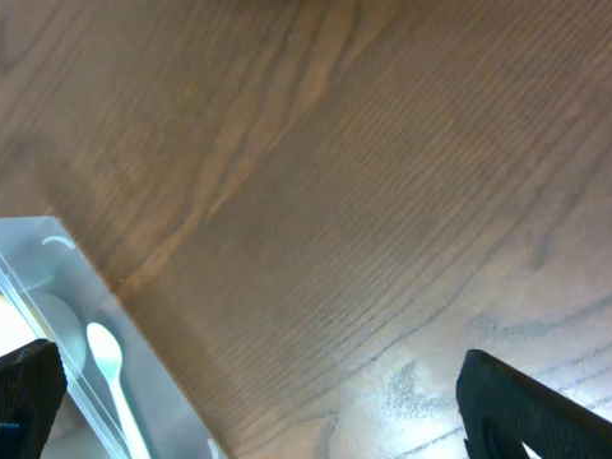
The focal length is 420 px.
Q1. Looking down the gripper's axis, how far ahead of the tips is the spoon near (x=103, y=344)?
A1. About 235 mm

Q2. Is the spoon near (x=103, y=344) positioned to the left or right of the gripper in this frame?
A2. Left

